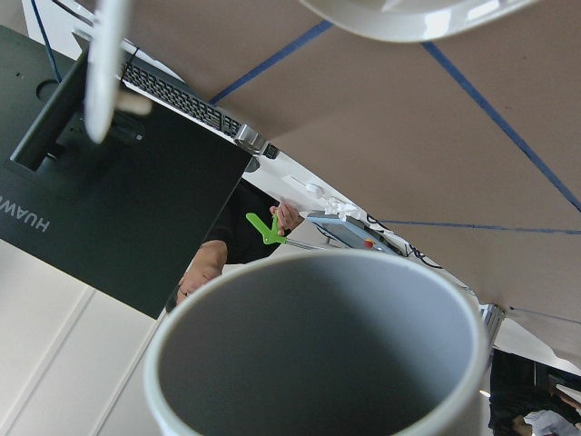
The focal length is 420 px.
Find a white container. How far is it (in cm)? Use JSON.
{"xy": [358, 342], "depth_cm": 13.9}
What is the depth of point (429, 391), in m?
0.134
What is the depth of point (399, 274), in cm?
12.9
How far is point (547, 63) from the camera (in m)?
0.314
